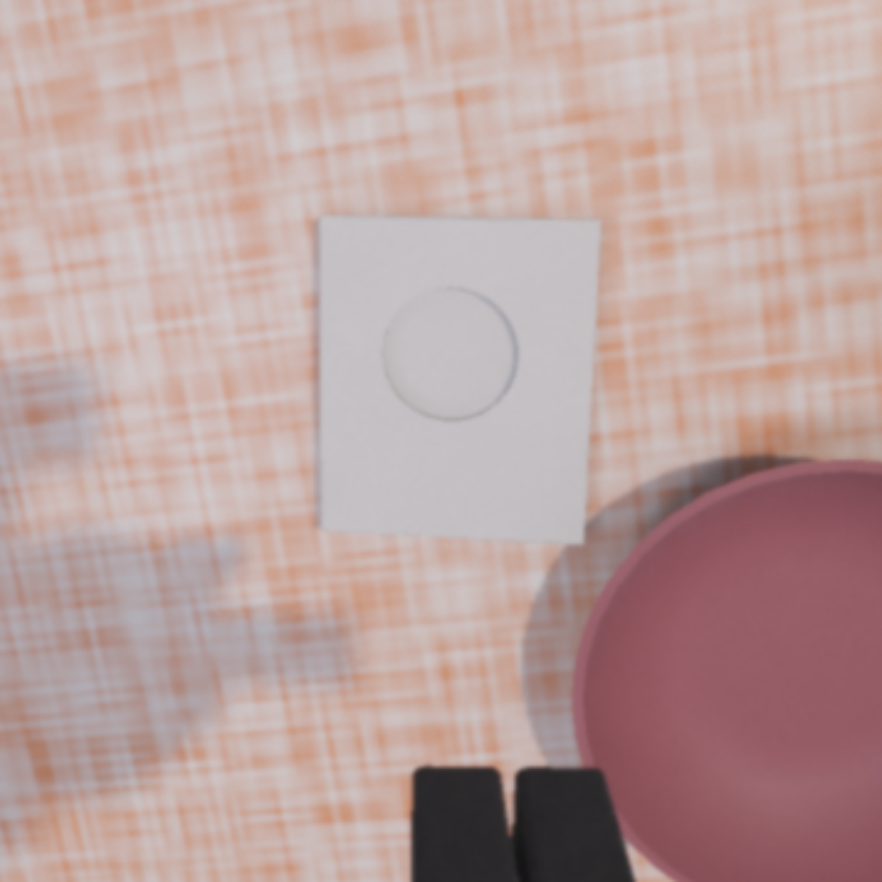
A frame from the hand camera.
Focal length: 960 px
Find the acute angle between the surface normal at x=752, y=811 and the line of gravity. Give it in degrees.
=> About 36°.
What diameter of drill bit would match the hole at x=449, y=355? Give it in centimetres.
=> About 3.7 cm.
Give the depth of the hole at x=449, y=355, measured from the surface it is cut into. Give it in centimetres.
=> About 0.4 cm.
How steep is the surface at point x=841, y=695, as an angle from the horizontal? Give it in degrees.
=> About 0°.
